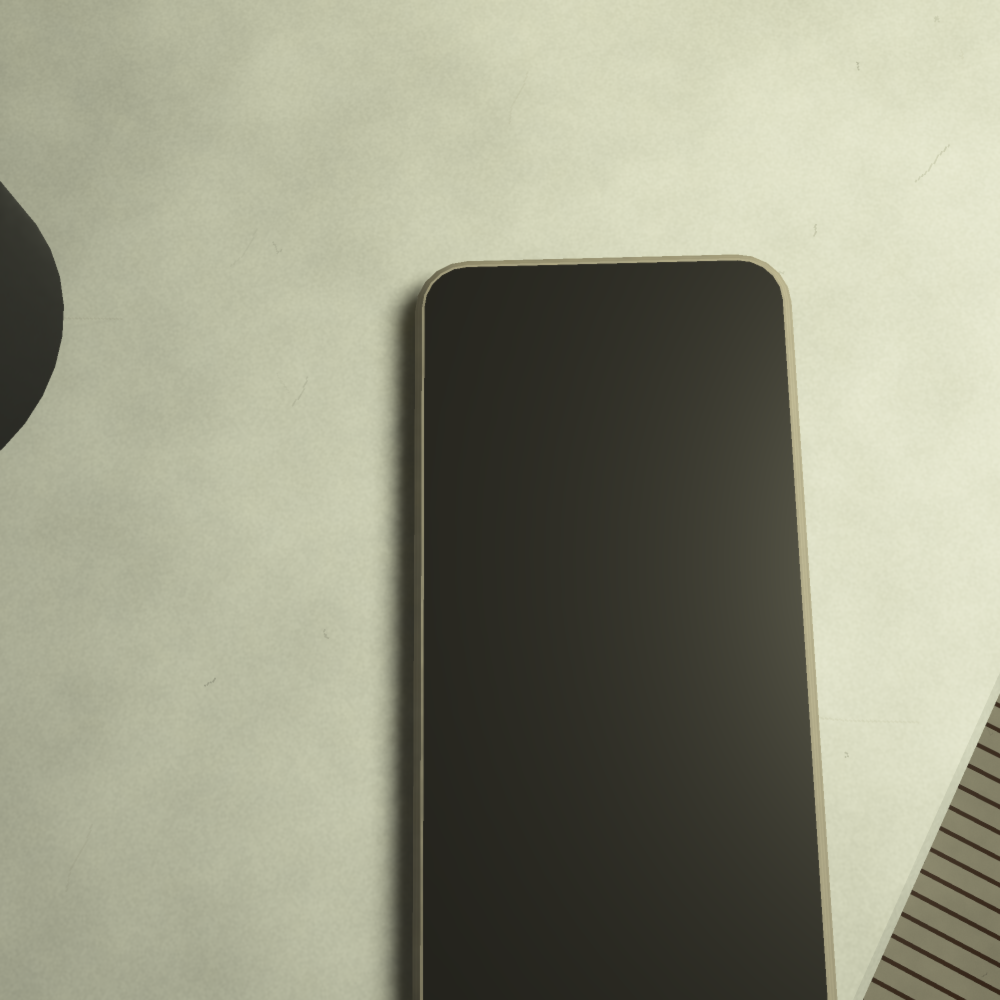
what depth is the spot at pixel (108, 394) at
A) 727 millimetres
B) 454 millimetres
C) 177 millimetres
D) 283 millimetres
D
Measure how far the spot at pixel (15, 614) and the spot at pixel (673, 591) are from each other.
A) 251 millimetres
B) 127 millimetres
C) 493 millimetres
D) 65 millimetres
B
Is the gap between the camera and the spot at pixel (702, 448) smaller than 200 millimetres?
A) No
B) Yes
A
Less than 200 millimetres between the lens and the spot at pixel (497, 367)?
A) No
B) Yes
A
